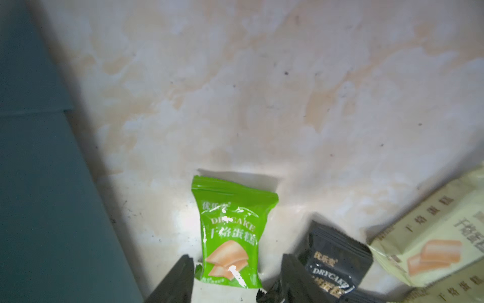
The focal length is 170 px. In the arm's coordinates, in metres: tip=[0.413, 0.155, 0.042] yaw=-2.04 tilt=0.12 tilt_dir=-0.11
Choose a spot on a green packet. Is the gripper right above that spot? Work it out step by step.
Green packet: pixel (230, 226)
Spot straight below the gripper: (248, 233)
Offset right in the picture ≈ -0.012 m
Offset up in the picture ≈ 0.005 m
Picture right, in the arm's axes = (cos(yaw), sin(yaw)) = (cos(-2.04), sin(-2.04)) = (-0.452, -0.892)
Picture up, in the arm's axes = (-sin(yaw), cos(yaw)) = (0.892, -0.452)
Move = offset right × picture right + offset up × picture up = -0.012 × (-0.452, -0.892) + 0.005 × (0.892, -0.452) = (0.010, 0.008) m
New position = tip + move = (0.413, 0.155) + (0.010, 0.008) = (0.423, 0.163) m
Length of the move = √(0.010² + 0.008²) = 0.013 m
Lined up (within 0.02 m)? 0.013 < 0.02, so yes
